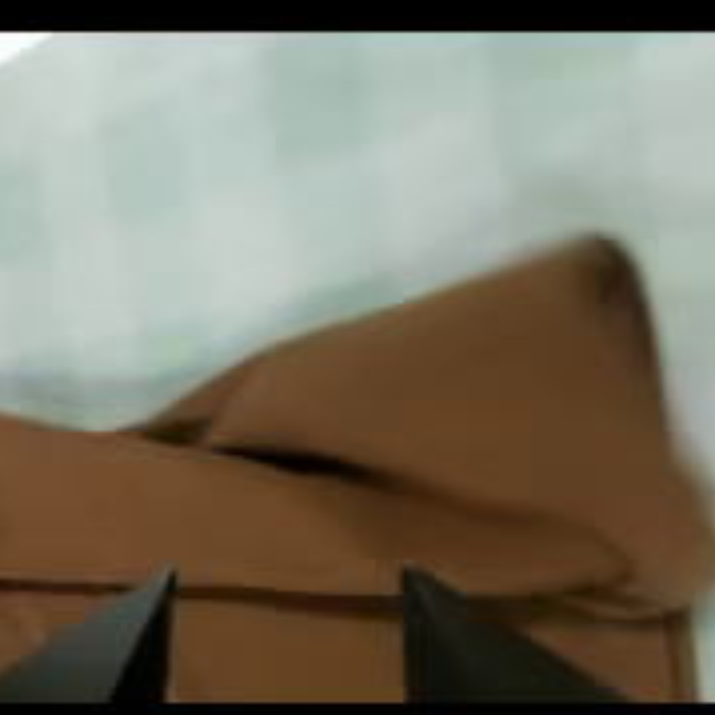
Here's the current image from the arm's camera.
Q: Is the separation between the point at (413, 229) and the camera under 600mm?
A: yes
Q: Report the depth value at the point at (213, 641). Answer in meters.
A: Its depth is about 0.333m.
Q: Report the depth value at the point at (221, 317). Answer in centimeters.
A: 32.6cm from the camera.
